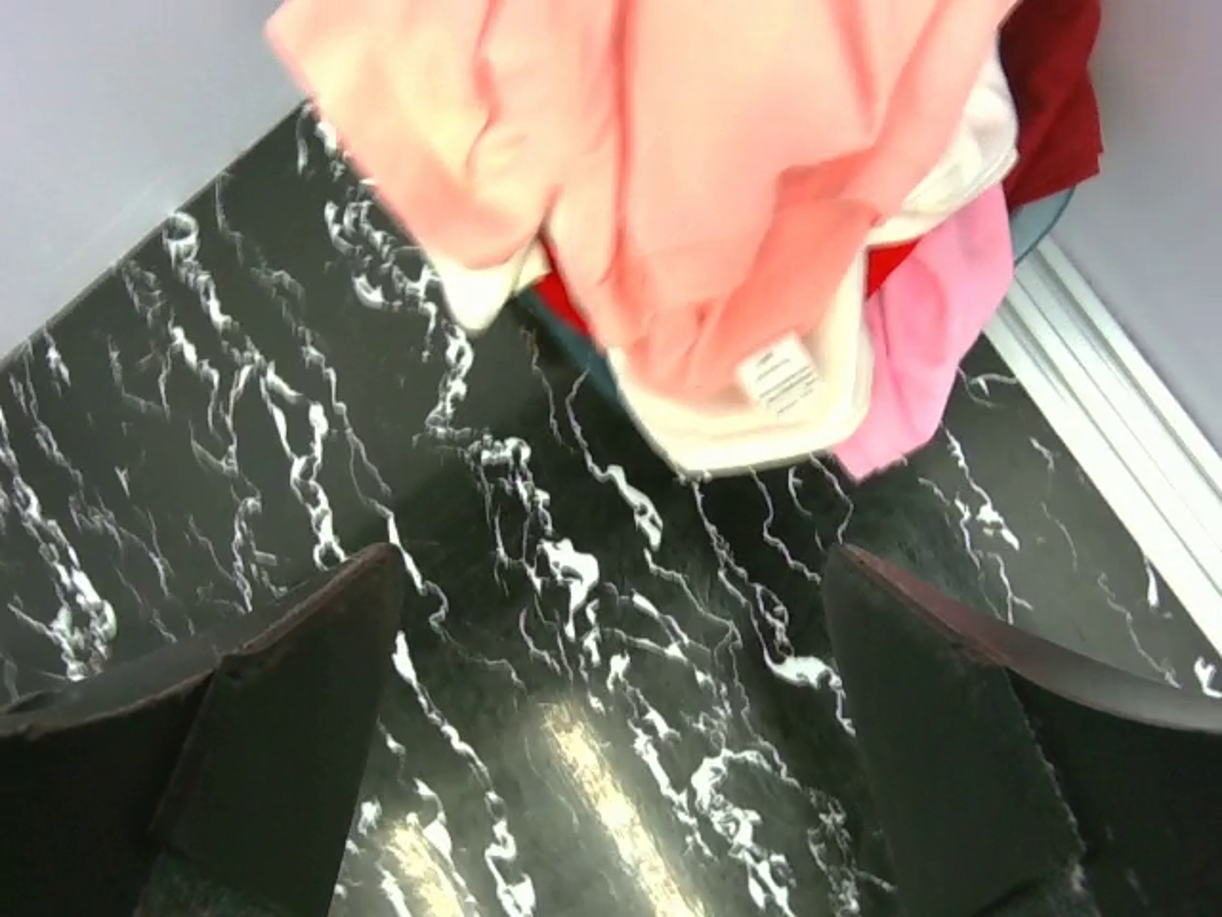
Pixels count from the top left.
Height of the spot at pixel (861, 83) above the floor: 7.4 in
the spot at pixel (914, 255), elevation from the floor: 4.1 in
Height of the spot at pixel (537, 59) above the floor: 7.0 in
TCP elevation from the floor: 10.9 in
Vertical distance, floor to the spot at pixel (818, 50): 7.6 in
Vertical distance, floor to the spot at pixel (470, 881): 0.0 in
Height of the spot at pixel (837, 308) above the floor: 5.6 in
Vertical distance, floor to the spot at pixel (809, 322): 5.7 in
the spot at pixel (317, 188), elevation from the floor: 0.0 in
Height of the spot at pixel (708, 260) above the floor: 6.8 in
